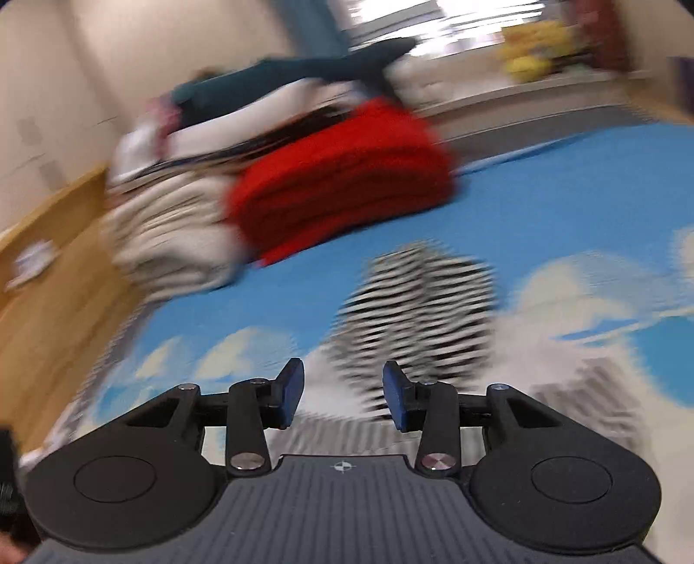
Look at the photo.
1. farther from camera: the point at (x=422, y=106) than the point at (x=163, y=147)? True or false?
True.
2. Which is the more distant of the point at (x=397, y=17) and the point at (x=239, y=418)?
The point at (x=397, y=17).
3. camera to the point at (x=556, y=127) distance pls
0.78m.
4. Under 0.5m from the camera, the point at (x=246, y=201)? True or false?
False.
